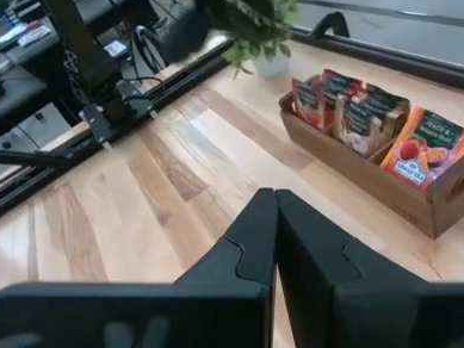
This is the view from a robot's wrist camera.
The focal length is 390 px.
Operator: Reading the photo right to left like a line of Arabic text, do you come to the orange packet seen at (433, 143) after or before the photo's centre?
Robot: before
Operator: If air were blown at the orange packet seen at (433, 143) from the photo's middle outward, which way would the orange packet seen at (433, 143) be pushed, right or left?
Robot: right
